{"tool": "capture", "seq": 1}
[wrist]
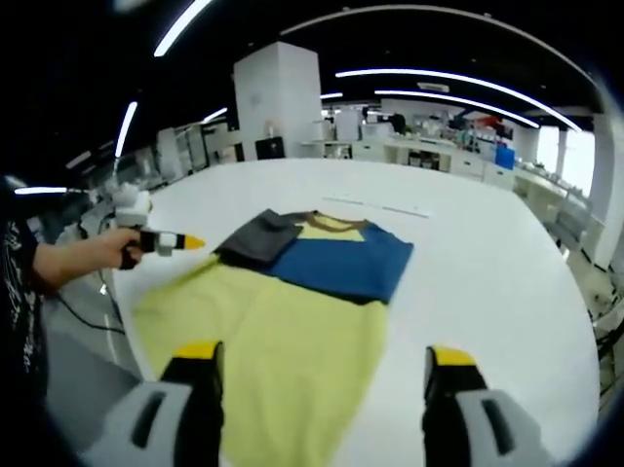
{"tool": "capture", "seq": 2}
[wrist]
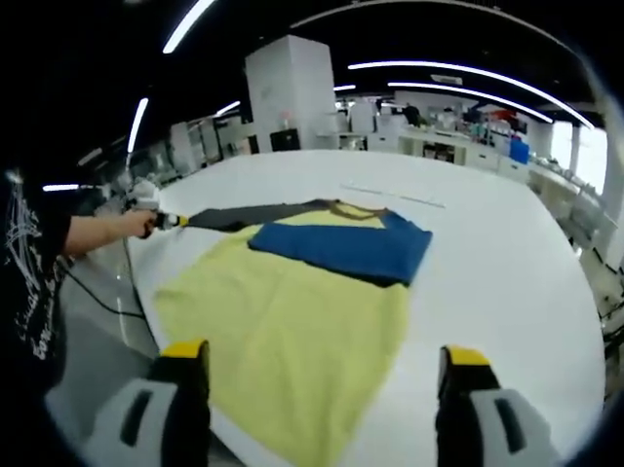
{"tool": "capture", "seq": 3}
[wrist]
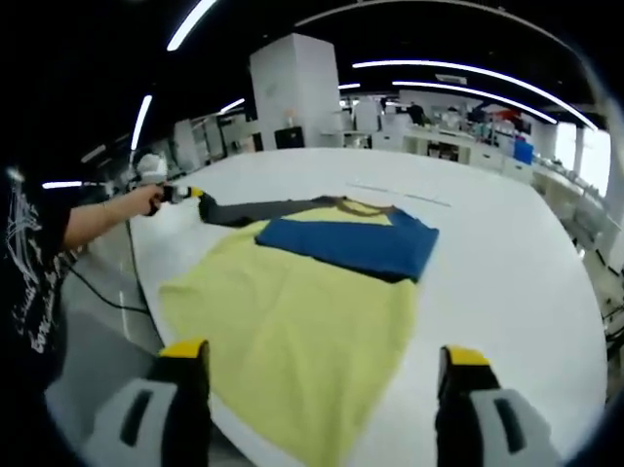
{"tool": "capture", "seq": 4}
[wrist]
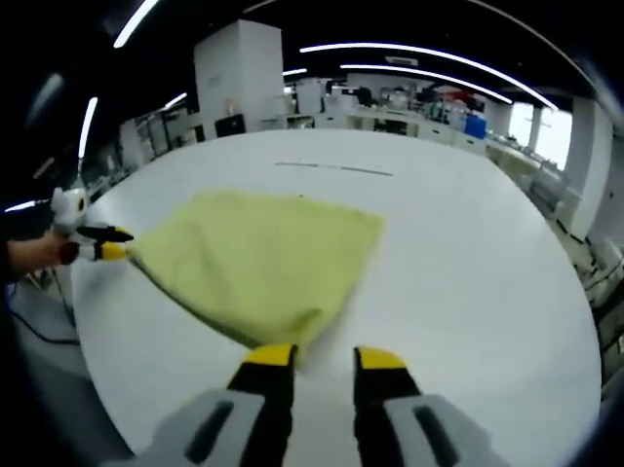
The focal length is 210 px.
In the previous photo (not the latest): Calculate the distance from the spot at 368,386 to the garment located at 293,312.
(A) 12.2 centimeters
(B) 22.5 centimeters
A

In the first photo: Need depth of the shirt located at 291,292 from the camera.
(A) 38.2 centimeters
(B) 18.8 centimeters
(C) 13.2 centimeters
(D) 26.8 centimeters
D

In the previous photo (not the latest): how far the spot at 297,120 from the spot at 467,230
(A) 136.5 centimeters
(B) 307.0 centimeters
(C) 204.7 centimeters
B

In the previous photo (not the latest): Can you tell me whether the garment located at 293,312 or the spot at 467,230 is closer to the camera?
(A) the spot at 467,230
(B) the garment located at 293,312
B

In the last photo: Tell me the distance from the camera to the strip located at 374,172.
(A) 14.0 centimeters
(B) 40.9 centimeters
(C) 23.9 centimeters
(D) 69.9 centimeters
B

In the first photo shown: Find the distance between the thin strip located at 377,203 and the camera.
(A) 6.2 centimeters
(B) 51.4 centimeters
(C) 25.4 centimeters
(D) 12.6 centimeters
B

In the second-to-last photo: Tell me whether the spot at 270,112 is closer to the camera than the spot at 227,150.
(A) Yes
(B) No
A

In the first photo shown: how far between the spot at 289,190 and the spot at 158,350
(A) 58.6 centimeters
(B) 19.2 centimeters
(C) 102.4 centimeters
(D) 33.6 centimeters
A

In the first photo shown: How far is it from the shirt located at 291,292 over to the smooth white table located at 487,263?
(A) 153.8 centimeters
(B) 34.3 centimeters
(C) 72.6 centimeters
B

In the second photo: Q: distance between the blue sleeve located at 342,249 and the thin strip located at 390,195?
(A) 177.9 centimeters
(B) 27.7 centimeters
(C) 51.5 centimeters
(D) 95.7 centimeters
B

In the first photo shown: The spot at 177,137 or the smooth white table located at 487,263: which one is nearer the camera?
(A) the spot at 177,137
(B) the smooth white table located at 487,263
B

